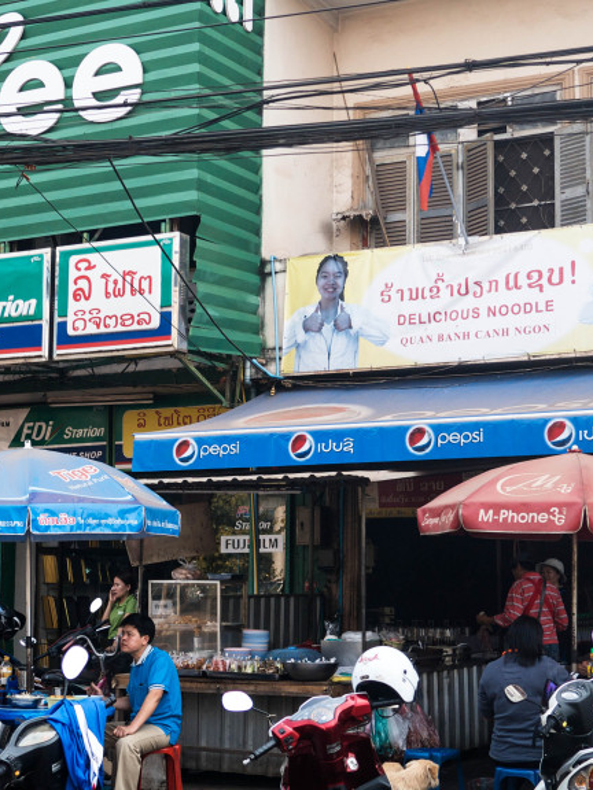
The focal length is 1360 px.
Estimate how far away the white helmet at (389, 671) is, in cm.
671.1
